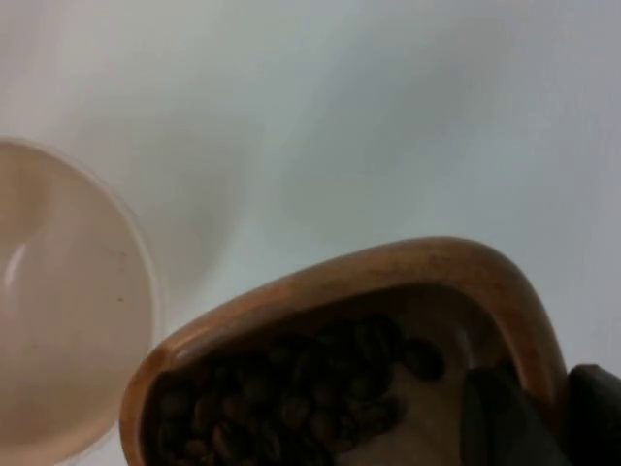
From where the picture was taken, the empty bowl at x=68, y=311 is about thirty-eight centimetres away.
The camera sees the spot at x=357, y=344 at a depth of fourteen centimetres.
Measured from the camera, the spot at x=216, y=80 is thirty-nine centimetres away.
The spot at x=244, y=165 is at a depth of thirty-nine centimetres.
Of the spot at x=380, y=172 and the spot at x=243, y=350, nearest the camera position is the spot at x=243, y=350.
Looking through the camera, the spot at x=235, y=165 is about thirty-nine centimetres away.
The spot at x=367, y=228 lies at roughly thirty-eight centimetres from the camera.
